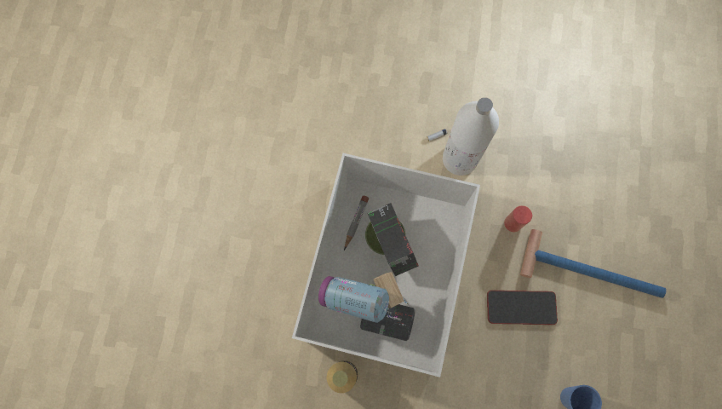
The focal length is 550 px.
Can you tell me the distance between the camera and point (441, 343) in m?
1.136

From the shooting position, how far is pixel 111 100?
4.665 ft

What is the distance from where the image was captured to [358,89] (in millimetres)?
1414

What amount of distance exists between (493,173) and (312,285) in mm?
526

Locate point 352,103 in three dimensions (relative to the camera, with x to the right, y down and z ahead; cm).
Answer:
(-2.3, -25.6, 140.5)

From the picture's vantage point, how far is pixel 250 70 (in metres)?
1.435

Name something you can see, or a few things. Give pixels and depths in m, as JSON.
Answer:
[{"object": "jar", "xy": [354, 298], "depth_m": 1.085}, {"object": "block", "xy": [390, 288], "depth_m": 1.135}, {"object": "cup", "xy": [581, 398], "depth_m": 1.212}, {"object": "cylinder", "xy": [518, 218], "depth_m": 1.232}]

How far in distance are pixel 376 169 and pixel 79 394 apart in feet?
2.740

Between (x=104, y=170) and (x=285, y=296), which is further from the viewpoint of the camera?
(x=104, y=170)

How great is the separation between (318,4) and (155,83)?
1.564 feet

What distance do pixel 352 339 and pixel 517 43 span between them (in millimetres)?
858

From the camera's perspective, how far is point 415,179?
48.19 inches

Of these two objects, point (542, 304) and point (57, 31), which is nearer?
point (542, 304)

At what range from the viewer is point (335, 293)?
1.102 m

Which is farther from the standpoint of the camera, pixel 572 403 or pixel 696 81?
pixel 696 81

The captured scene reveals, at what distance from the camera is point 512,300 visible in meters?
1.265

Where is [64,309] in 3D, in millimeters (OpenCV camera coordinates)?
(-692, 245, 1290)

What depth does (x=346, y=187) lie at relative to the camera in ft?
4.417
